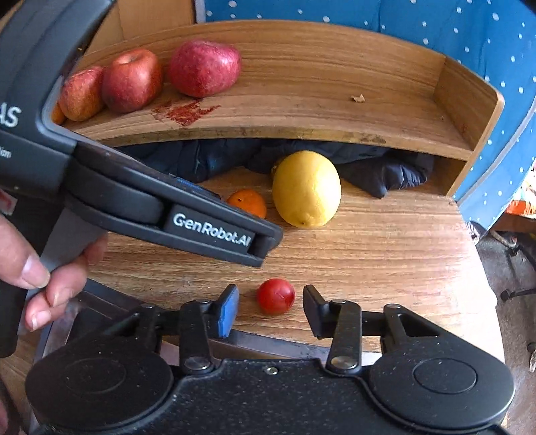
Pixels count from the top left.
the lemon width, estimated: 5.3 cm
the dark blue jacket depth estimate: 21.5 cm
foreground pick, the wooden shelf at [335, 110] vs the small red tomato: the small red tomato
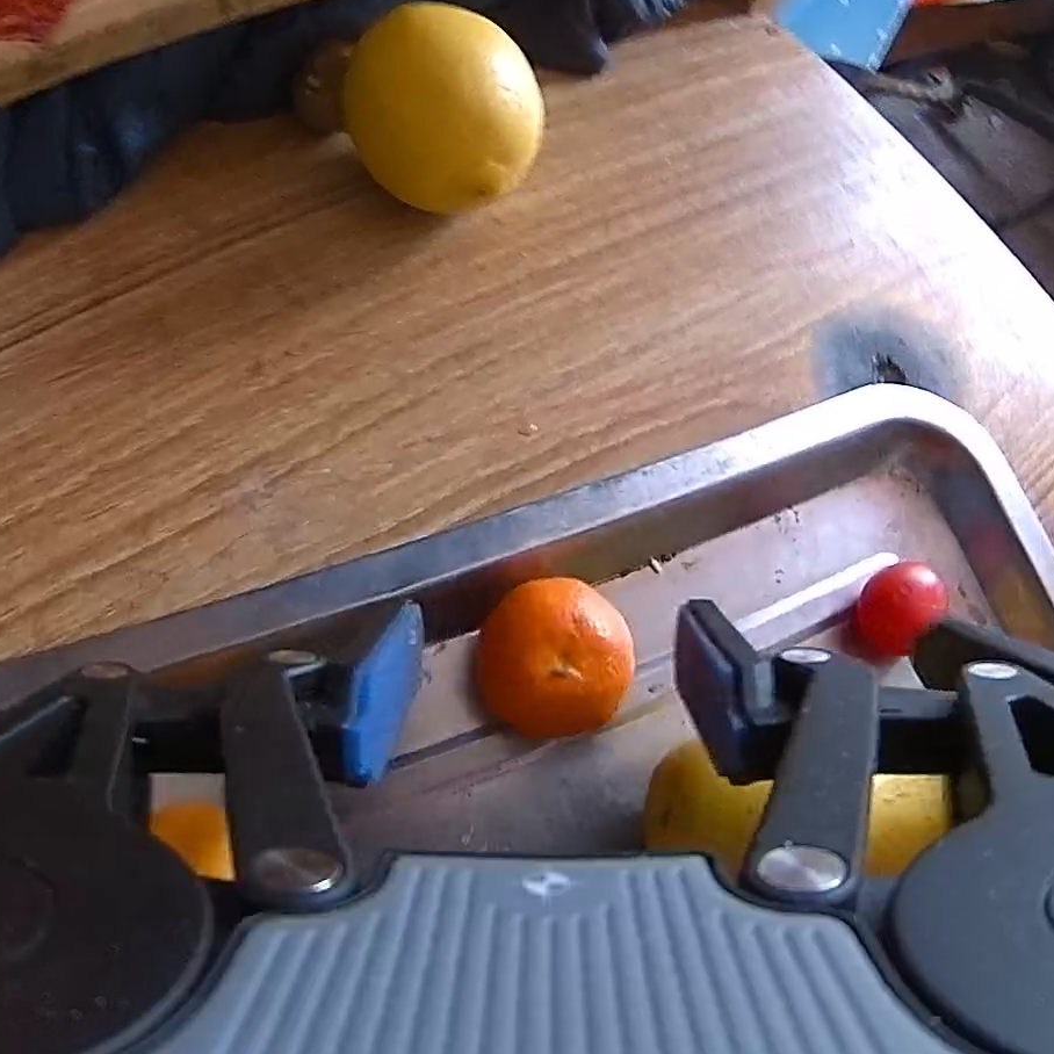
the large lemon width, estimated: 5.3 cm
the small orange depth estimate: 16.8 cm
